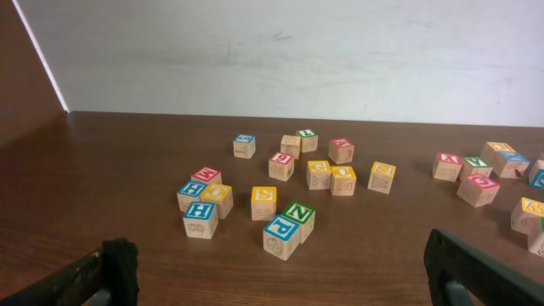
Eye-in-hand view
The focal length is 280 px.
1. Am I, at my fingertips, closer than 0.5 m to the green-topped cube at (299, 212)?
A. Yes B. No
A
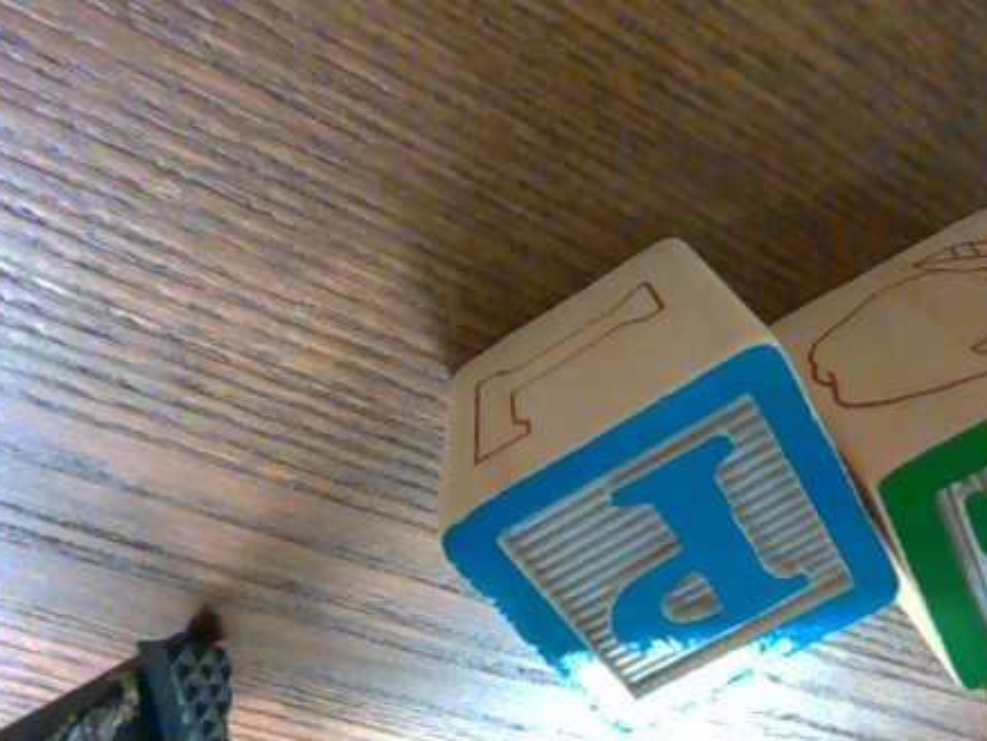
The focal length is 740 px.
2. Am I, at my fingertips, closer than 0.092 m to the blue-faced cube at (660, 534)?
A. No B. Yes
B
